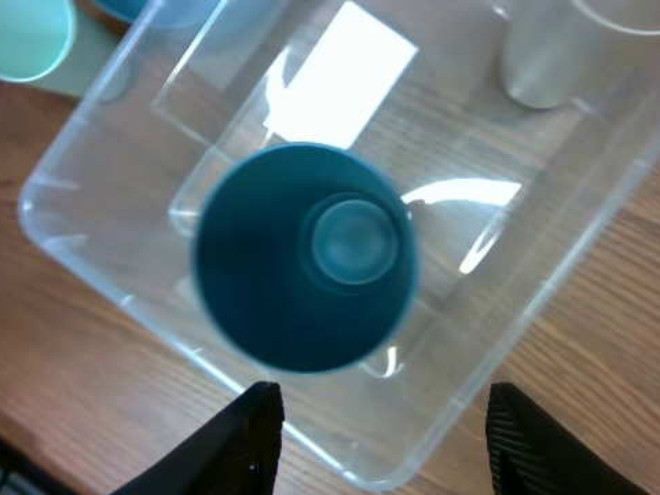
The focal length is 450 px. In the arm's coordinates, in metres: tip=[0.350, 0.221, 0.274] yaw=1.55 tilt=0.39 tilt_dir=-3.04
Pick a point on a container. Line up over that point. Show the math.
Container: pixel (363, 76)
Spot straight below the gripper: (395, 274)
Error right in the image: about -0.027 m
Error up in the image: about 0.164 m
Image right, in the arm's axes = (cos(yaw), sin(yaw)) = (cos(1.55), sin(1.55)) = (0.021, 1.000)
Image up, in the arm's axes = (-sin(yaw), cos(yaw)) = (-1.000, 0.021)
Move = error right * image right + error up * image up = -0.027 * (0.021, 1.000) + 0.164 * (-1.000, 0.021) = (-0.165, -0.024) m
Target = tip + move = (0.350, 0.221) + (-0.165, -0.024) = (0.185, 0.197) m
Distance to move = sqrt((-0.165)^2 + (-0.024)^2) = 0.167 m
Already lined up (within 0.02 m)? 0.167 >= 0.02, so no
